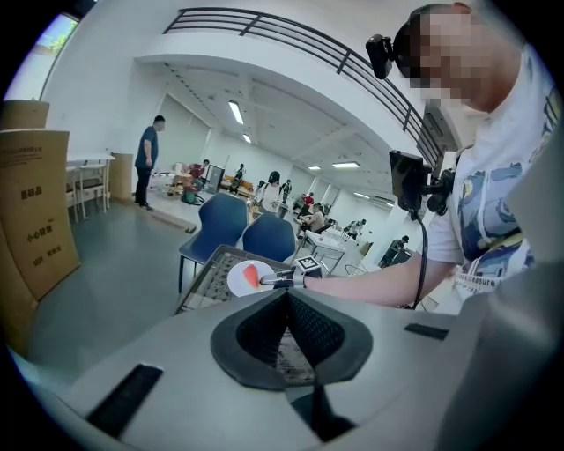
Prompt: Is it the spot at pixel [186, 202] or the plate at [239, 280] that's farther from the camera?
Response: I'd go with the spot at pixel [186, 202].

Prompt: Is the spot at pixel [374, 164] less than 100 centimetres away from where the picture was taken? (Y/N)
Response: N

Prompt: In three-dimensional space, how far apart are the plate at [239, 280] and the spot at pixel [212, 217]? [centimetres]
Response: Approximately 90.7 centimetres.

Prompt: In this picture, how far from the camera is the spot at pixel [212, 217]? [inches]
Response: About 43.8 inches.

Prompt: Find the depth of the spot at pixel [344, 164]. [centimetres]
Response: It's 345.6 centimetres away.

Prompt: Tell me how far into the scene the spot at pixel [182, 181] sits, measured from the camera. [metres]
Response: I'd estimate 3.209 metres.

